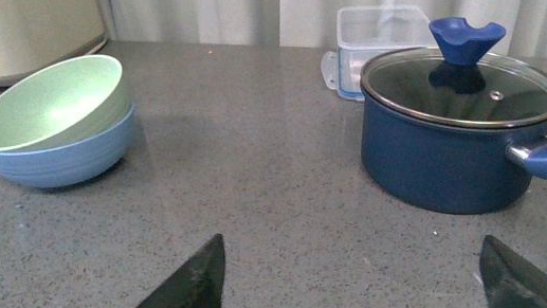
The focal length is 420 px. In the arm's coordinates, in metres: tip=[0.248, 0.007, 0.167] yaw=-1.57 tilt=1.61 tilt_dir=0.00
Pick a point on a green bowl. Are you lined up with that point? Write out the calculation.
Green bowl: pixel (51, 103)
Spot straight below the gripper: below the image
Error right in the image: about -0.273 m
Error up in the image: about 0.317 m
Image right, in the arm's axes = (cos(yaw), sin(yaw)) = (cos(-1.57), sin(-1.57)) = (0.001, -1.000)
Image up, in the arm's axes = (-sin(yaw), cos(yaw)) = (1.000, 0.001)
Move = error right * image right + error up * image up = -0.273 * (0.001, -1.000) + 0.317 * (1.000, 0.001) = (0.317, 0.273) m
Target = tip + move = (0.248, 0.007) + (0.317, 0.273) = (0.565, 0.280) m
Length of the move = sqrt(0.317^2 + 0.273^2) = 0.418 m
Lined up (within 0.02 m)? 0.418 >= 0.02, so no
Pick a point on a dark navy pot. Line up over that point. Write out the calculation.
Dark navy pot: pixel (456, 141)
Spot straight below the gripper: below the image
Error right in the image: about 0.096 m
Error up in the image: about 0.197 m
Image right, in the arm's axes = (cos(yaw), sin(yaw)) = (cos(-1.57), sin(-1.57)) = (0.001, -1.000)
Image up, in the arm's axes = (-sin(yaw), cos(yaw)) = (1.000, 0.001)
Move = error right * image right + error up * image up = 0.096 * (0.001, -1.000) + 0.197 * (1.000, 0.001) = (0.197, -0.096) m
Target = tip + move = (0.248, 0.007) + (0.197, -0.096) = (0.445, -0.089) m
Length of the move = sqrt(0.197^2 + (-0.096)^2) = 0.219 m
Lined up to begin with (within 0.02 m)? 0.219 >= 0.02, so no
